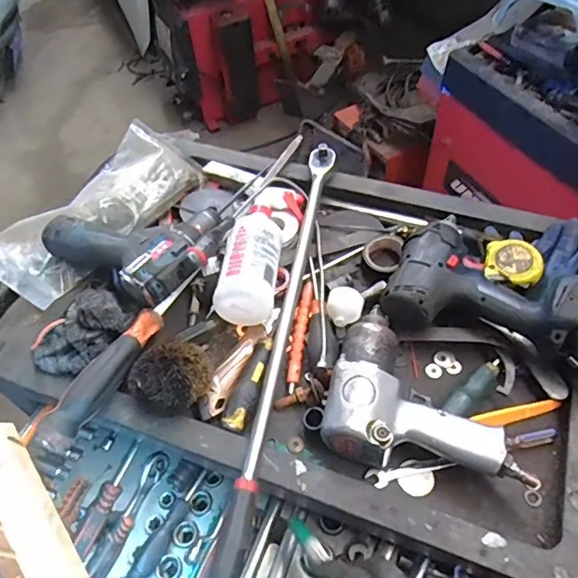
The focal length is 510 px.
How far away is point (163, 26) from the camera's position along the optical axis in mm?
2284

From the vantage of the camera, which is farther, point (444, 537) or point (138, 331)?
point (138, 331)

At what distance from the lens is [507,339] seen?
0.59m

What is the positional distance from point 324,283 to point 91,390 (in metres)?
0.30

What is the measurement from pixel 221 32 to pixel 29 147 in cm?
107.3

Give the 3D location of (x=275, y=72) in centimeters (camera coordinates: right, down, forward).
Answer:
(-5.7, -91.7, 217.3)

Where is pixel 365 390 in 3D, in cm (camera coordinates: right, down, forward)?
(7.7, 10.2, 52.0)

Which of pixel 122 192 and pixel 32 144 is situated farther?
pixel 32 144

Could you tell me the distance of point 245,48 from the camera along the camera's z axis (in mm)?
2146

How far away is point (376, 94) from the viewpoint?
5.819 ft

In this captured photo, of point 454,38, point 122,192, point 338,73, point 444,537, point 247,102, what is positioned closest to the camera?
point 444,537

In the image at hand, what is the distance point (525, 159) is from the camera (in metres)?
1.11

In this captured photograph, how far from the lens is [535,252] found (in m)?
0.64

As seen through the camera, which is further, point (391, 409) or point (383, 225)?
point (383, 225)

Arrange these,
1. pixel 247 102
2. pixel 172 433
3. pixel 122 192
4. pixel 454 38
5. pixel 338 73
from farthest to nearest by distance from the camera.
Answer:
pixel 247 102 > pixel 338 73 > pixel 454 38 > pixel 122 192 > pixel 172 433

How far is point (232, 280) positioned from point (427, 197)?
0.32 m

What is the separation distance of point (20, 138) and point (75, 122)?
0.882 feet

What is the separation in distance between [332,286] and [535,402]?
267 mm

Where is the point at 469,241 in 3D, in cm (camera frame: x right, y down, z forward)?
(23.2, -6.1, 66.2)

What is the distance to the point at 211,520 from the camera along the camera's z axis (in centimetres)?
58.0

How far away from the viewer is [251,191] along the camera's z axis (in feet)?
2.38

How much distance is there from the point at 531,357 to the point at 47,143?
2.45m

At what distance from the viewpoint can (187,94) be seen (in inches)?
94.11
